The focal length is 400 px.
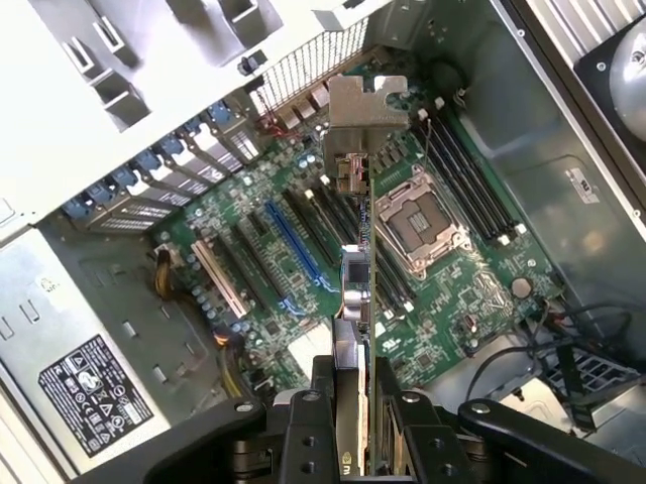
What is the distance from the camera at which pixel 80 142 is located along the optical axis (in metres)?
0.414

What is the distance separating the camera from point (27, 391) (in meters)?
0.256

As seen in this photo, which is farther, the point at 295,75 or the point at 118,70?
the point at 118,70

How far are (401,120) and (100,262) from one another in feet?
0.855

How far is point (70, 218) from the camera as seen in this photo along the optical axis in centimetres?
28.8

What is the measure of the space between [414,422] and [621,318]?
345 mm

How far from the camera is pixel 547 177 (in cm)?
33.0

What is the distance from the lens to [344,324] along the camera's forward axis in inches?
6.69

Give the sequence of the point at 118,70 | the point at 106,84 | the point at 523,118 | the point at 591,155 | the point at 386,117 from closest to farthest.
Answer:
1. the point at 386,117
2. the point at 591,155
3. the point at 523,118
4. the point at 106,84
5. the point at 118,70

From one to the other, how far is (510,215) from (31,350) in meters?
0.413

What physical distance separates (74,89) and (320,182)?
0.277m

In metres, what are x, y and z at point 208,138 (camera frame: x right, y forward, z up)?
(-0.084, 0.291, 0.079)

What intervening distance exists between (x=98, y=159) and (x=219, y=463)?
0.219 metres

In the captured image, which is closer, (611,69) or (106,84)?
(106,84)

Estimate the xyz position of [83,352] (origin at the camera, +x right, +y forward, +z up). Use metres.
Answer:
(-0.156, 0.256, -0.069)

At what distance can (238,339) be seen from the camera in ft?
1.121

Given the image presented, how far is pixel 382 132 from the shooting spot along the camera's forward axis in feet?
0.456

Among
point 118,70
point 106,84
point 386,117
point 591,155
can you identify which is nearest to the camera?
point 386,117

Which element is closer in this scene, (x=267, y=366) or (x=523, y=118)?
(x=523, y=118)

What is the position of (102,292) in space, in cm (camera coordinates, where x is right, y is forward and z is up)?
(-15.5, 27.7, -3.3)

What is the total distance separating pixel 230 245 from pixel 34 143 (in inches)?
9.28

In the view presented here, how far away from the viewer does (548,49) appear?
25.0 centimetres

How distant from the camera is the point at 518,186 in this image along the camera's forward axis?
0.381 meters
